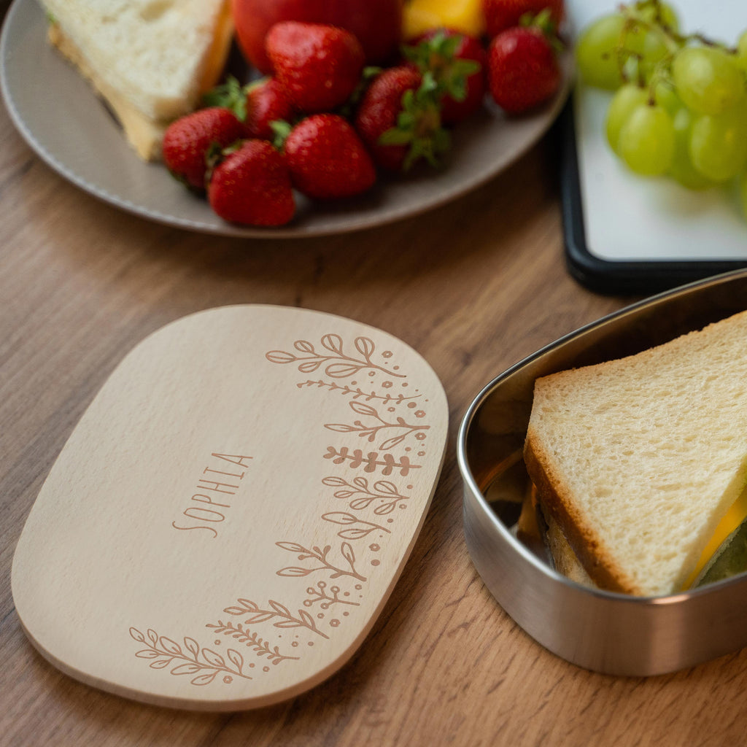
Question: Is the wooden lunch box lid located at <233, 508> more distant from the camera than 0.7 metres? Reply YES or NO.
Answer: NO

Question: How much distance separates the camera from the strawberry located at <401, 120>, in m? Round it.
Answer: 0.45

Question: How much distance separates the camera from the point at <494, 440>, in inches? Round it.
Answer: 15

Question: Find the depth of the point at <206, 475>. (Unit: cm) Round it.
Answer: 39

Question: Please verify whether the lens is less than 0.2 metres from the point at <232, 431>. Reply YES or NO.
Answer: NO

